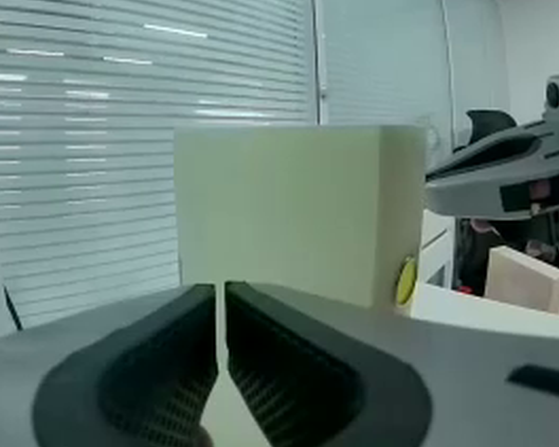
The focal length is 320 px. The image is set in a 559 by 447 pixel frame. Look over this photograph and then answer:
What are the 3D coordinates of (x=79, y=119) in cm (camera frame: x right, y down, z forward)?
(-30.8, -14.7, 41.3)

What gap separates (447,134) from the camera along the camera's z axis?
1.50 m

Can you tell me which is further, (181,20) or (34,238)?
(181,20)

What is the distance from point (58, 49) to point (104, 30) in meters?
0.09

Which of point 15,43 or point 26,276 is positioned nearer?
point 15,43

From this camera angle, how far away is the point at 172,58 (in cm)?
49.3

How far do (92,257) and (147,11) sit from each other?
439mm

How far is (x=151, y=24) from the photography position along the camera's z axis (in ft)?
1.47

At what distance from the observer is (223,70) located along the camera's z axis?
0.57 m

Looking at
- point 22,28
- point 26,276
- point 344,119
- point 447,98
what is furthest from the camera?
point 447,98

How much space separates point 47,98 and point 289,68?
53.3 cm

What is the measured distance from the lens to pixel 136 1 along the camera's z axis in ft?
1.36

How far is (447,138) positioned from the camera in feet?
4.93

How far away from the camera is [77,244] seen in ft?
1.50

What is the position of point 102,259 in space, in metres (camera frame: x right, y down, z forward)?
(-0.286, 0.073, 0.494)

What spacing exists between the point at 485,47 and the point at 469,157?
264.0 cm

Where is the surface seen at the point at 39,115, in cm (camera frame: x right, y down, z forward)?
(-35.3, -14.1, 36.8)

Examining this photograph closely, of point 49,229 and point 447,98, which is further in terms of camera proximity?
point 447,98

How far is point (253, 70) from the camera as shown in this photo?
0.62 m

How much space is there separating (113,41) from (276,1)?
0.42 m

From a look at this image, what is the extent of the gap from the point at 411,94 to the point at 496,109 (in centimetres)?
180.2

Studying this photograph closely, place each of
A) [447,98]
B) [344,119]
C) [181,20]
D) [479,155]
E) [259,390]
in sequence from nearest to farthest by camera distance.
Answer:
[259,390], [479,155], [181,20], [344,119], [447,98]

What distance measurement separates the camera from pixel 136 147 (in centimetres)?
49.0
